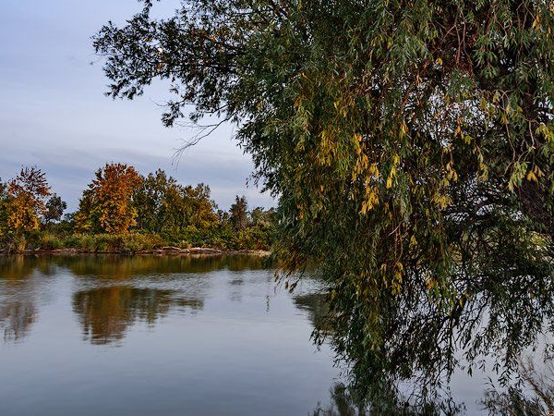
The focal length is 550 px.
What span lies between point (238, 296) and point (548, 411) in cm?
1779

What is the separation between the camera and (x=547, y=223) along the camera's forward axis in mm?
6368

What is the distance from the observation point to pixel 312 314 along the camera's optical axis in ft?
59.8

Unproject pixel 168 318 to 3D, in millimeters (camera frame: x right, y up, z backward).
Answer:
(-3201, -3221, -17183)

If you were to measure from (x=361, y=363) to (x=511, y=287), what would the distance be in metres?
2.54

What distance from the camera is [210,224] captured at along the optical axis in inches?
2061

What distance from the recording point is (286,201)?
666 cm

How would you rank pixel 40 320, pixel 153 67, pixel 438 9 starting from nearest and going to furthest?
pixel 438 9
pixel 153 67
pixel 40 320

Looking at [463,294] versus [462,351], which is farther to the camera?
[462,351]

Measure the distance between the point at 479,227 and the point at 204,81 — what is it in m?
5.65

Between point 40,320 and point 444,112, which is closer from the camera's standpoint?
point 444,112

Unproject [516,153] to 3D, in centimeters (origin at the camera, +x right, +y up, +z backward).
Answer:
(257, 58, -567)

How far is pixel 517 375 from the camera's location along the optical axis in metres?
9.89

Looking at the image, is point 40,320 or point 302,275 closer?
point 302,275

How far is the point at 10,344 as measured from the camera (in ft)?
44.4

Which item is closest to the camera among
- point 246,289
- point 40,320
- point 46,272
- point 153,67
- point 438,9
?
point 438,9

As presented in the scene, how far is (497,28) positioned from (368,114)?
4.91 feet

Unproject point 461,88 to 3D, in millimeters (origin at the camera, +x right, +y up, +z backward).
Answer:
(1738, 1127, -4947)

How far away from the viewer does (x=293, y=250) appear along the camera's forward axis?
7400 mm

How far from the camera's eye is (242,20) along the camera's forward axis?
846cm

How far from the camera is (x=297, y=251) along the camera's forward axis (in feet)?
24.5

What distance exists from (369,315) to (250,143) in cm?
269

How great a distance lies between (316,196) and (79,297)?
17564 millimetres
